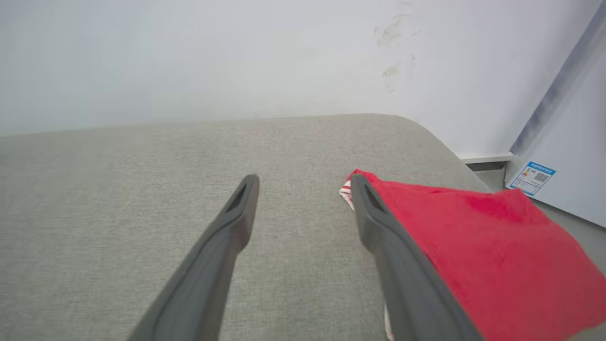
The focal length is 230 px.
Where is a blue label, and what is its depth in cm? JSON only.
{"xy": [532, 176], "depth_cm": 68.9}
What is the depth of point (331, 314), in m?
0.171
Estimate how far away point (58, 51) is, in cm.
47.1
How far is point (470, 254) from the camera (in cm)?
19.2
